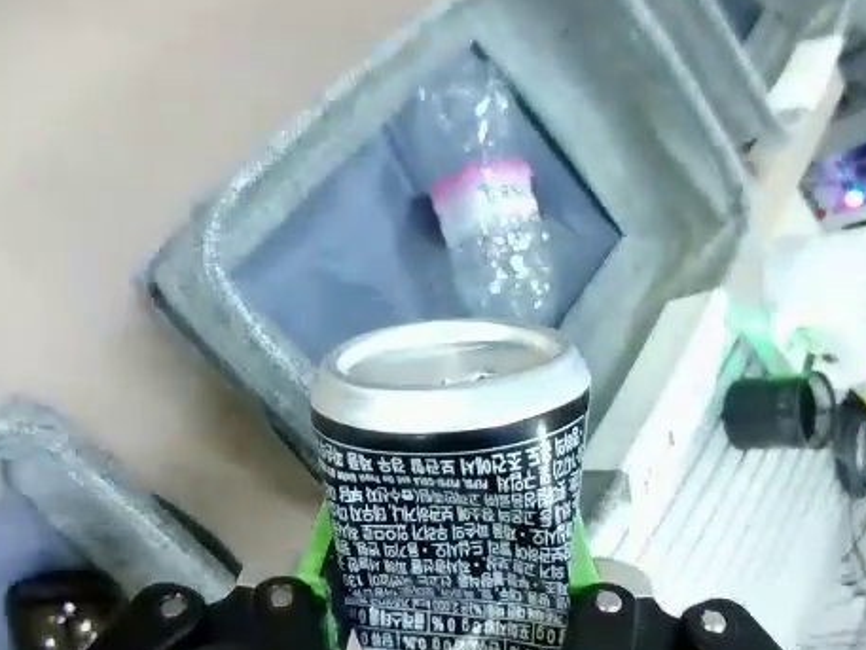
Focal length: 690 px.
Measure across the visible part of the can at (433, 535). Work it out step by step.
Physical size ≈ 4.0 cm
Edge pixels: (334, 535), (571, 535)
Size in pixels = 571 - 334 = 237 px
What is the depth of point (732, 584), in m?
0.66
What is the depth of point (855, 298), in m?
0.61
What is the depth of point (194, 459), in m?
0.32
